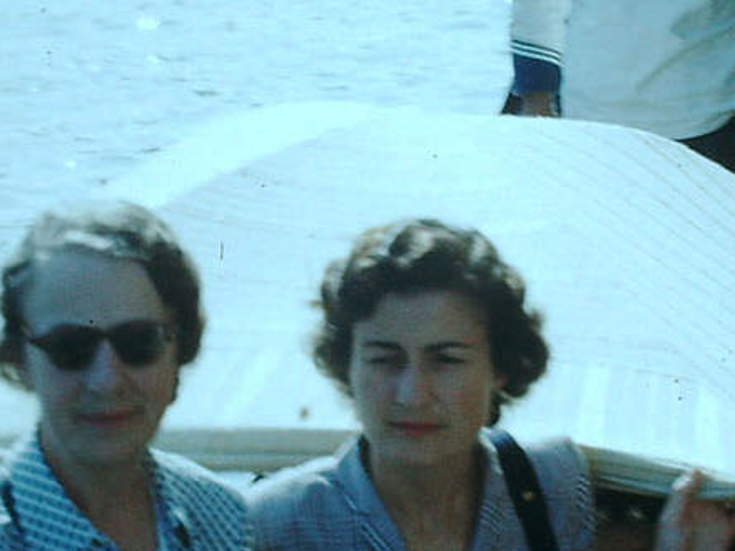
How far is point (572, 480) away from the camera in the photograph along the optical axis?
9.91ft

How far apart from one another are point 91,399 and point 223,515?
245 mm

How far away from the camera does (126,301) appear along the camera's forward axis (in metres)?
2.76

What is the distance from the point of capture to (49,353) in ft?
8.91

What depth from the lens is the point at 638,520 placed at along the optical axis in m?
3.16

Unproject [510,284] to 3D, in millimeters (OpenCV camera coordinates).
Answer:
(175, 11, 2959)

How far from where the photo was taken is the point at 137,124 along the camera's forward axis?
17570 millimetres

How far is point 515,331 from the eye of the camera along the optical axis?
297 centimetres

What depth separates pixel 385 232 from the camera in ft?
9.66

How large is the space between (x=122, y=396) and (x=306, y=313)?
0.95 metres

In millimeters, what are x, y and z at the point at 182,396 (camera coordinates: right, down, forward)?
(-257, 168, 3353)

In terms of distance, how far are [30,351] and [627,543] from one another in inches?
34.1

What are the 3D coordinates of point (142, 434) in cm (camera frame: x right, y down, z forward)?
(-25, 18, 274)

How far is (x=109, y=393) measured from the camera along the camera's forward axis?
269cm

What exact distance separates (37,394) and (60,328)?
81mm

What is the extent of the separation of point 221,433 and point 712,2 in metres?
2.48

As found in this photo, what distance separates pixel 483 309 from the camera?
115 inches

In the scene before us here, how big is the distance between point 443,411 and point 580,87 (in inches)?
110
